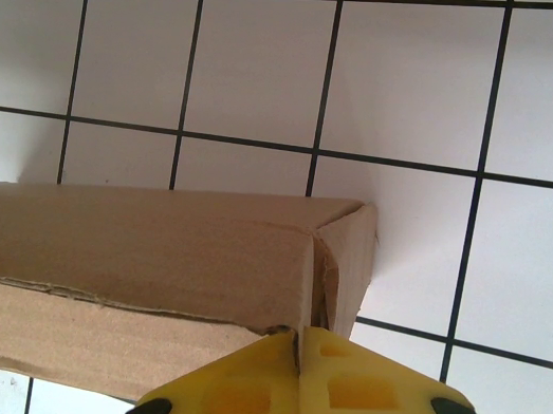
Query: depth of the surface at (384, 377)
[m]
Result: 0.070 m
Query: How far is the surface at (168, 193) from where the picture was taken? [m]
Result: 0.283 m
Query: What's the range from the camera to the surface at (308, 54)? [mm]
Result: 270 mm
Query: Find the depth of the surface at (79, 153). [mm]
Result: 325 mm
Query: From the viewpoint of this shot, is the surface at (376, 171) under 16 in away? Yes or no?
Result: Yes
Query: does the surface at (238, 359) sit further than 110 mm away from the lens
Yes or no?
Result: No
